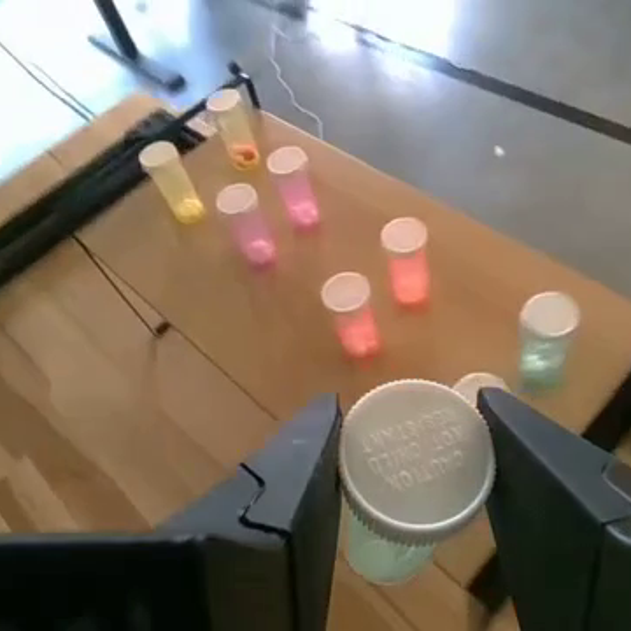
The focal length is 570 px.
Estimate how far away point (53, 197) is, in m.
0.703
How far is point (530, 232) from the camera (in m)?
1.624
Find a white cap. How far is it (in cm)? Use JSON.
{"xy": [416, 465], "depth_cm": 8.9}
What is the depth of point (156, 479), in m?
0.490
